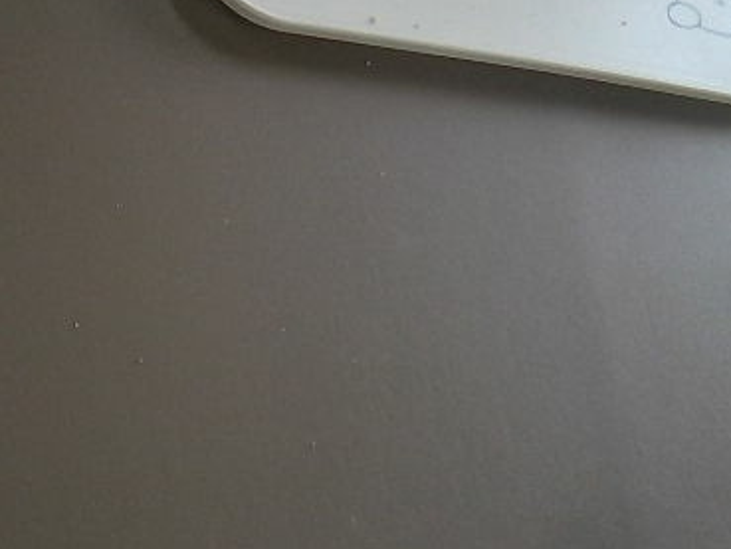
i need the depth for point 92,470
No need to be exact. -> 261 mm
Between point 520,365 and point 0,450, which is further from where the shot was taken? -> point 520,365
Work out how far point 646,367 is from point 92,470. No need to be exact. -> 216 mm
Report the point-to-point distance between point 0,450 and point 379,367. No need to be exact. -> 125 mm
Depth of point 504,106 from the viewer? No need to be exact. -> 360 mm
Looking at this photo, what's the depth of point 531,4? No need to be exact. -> 376 mm
